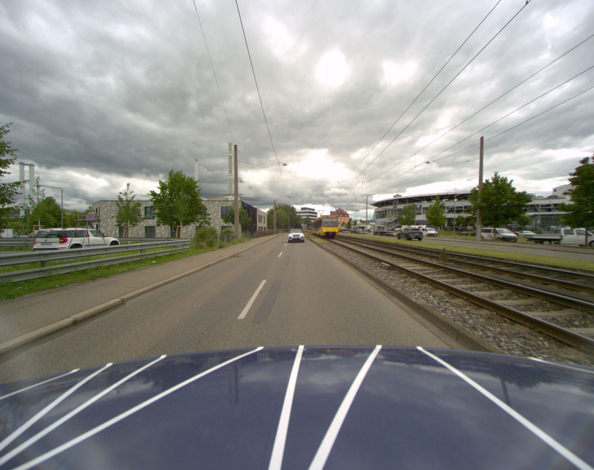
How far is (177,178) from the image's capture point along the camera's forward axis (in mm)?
25473

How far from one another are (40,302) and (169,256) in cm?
740

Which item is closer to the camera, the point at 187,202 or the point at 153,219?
the point at 187,202

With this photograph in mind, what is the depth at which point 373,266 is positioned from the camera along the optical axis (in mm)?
10271

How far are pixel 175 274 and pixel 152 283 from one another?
1271mm

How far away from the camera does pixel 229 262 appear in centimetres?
1240

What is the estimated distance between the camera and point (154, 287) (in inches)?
270

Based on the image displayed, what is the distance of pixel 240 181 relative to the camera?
29.4 m

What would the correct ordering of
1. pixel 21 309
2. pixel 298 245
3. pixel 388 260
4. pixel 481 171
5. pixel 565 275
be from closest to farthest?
pixel 21 309 → pixel 565 275 → pixel 388 260 → pixel 298 245 → pixel 481 171

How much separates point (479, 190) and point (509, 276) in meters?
25.8

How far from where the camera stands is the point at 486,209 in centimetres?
2752

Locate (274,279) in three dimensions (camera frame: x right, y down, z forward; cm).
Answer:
(-76, 148, 770)

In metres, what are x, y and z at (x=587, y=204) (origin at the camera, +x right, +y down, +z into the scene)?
(21.45, -2.28, 16.44)

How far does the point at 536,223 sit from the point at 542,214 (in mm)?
2853

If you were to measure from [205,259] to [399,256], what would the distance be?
11.1 meters

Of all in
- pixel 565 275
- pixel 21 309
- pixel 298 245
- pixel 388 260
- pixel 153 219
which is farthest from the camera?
pixel 153 219

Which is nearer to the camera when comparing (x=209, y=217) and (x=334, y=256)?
(x=334, y=256)

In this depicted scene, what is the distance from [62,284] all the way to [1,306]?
6.33 ft

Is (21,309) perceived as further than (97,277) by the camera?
No

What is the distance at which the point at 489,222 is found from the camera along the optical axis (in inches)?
1077

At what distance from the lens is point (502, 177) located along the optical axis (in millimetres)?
26661

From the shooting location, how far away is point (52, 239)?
12333 mm

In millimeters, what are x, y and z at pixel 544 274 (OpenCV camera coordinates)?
(8251, 1304, 7500)
